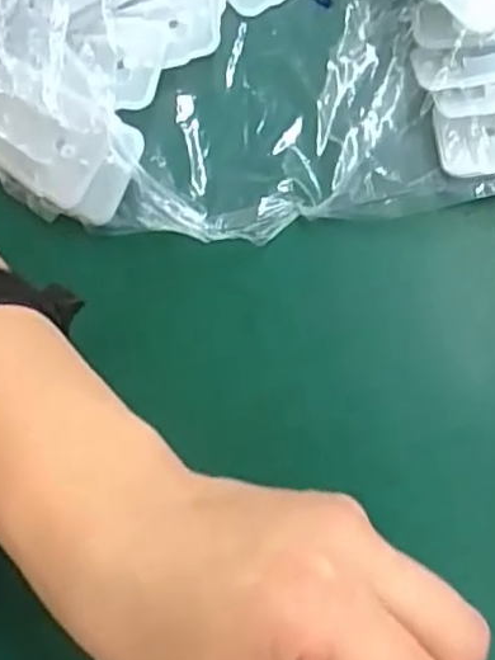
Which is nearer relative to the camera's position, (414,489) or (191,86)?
(414,489)

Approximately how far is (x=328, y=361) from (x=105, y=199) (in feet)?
0.376

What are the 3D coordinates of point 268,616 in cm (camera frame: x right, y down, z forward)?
(0.7, 6.8, 19.0)

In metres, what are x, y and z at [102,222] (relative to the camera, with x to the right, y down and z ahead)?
(-0.059, -0.047, 0.335)

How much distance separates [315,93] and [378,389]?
0.138 meters

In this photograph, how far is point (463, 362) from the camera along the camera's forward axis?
0.304 m

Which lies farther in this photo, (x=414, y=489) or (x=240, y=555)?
(x=414, y=489)

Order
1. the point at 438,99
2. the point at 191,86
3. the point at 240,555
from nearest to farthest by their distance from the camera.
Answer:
the point at 240,555 < the point at 438,99 < the point at 191,86

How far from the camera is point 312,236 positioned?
0.321m

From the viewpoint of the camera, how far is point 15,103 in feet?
1.107

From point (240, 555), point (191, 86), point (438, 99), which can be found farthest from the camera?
point (191, 86)

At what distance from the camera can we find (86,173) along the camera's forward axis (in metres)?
0.329

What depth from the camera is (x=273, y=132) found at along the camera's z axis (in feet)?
1.115

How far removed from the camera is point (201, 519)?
0.701 ft

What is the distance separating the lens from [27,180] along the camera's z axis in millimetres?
344

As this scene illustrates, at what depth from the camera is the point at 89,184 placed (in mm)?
330

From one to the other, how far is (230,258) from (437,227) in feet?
0.288

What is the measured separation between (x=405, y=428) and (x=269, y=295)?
0.080 m

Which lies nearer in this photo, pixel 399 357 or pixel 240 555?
pixel 240 555

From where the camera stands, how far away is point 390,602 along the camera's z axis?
0.198 metres

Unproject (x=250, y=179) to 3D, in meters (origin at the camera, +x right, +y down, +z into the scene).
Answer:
(0.003, -0.067, 0.333)

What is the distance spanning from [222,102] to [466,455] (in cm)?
19.1

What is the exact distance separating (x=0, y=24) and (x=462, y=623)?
29.0cm
